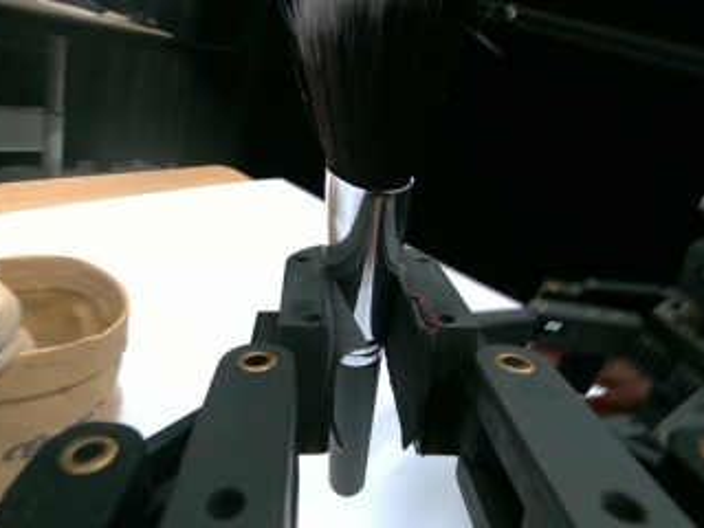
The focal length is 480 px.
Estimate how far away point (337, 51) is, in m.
0.069
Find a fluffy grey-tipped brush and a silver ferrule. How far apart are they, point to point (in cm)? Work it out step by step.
Fluffy grey-tipped brush: pixel (377, 47), depth ≈ 6.6 cm
Silver ferrule: pixel (366, 214), depth ≈ 8.4 cm
Offset across the image ≈ 2.1 cm
Depth offset = 8.4 - 6.6 = 1.8 cm
Distance = √(offset across the image² + depth offset²) = √(2.1² + 1.8²) = 2.8 cm
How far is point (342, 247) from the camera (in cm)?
9.0
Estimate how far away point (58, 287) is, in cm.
22.1
